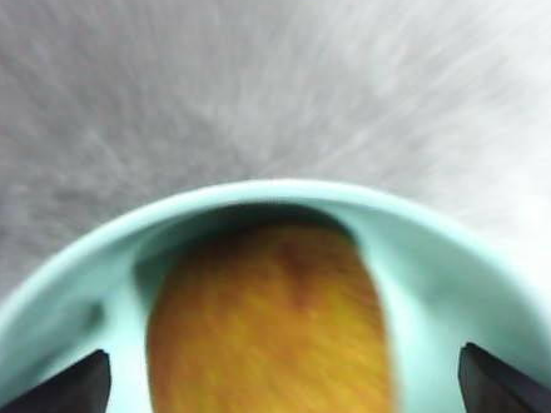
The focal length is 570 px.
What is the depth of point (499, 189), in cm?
15.7
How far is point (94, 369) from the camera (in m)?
0.113
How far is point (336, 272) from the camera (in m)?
0.121
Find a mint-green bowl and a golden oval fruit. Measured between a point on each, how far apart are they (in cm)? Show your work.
Mint-green bowl: at (466, 288), depth ≈ 15.6 cm
Golden oval fruit: at (272, 363), depth ≈ 11.4 cm
Offset in the image plane ≈ 5.3 cm
Depth offset = 15.6 - 11.4 = 4.2 cm
Distance = √(offset in the image plane² + depth offset²) = √(5.3² + 4.2²) = 6.8 cm
